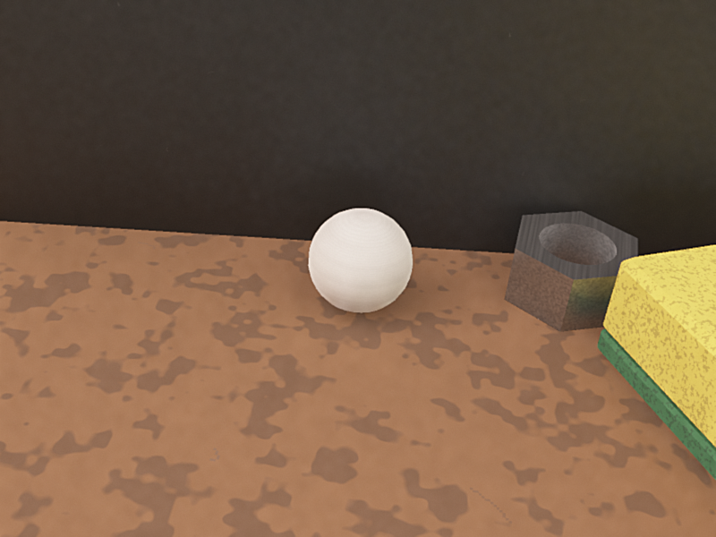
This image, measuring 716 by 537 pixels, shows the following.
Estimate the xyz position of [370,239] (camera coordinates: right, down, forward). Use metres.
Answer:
(0.003, -0.007, 0.230)

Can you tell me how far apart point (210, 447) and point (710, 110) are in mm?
160

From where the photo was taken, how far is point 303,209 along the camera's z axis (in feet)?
0.877

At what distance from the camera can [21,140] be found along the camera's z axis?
0.253 meters

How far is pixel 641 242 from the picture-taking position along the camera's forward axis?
27.6 centimetres

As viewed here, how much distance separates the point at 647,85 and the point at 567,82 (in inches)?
0.84

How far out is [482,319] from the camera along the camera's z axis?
249 millimetres

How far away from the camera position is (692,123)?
25.5 centimetres

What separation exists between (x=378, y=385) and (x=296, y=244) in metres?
0.064

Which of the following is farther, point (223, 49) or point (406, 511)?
point (223, 49)

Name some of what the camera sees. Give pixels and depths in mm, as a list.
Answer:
- nut (562, 281): 240 mm

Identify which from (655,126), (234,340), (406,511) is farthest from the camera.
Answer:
(655,126)

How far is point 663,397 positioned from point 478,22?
103mm

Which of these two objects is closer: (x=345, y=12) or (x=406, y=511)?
(x=406, y=511)

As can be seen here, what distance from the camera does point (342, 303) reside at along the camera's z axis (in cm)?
23.6

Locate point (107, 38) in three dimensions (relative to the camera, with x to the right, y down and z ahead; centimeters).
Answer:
(-6.4, -5.9, 23.8)

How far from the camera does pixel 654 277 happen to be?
0.724ft

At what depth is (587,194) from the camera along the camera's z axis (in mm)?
267
